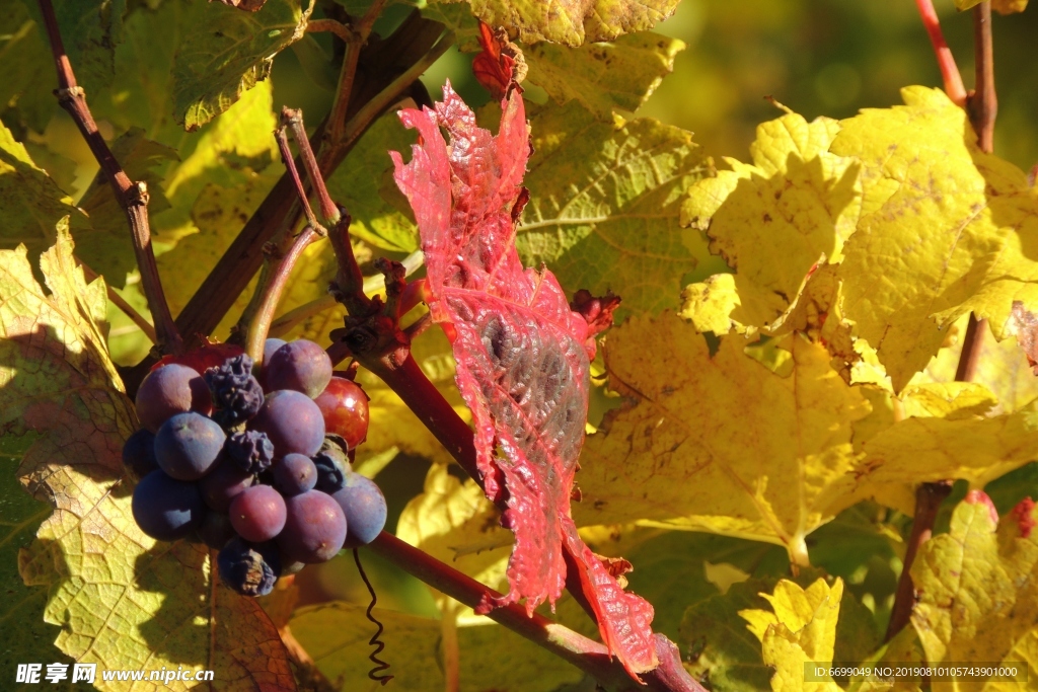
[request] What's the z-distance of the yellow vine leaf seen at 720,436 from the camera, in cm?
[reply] 36.2 cm
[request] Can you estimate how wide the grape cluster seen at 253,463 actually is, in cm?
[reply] 4.4 cm
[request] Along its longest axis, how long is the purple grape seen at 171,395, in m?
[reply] 0.012 m
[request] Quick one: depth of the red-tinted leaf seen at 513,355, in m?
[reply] 0.287 m
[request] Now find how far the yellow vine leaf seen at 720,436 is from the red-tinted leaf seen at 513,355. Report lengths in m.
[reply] 0.089 m
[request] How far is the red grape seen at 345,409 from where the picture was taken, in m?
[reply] 0.292 m
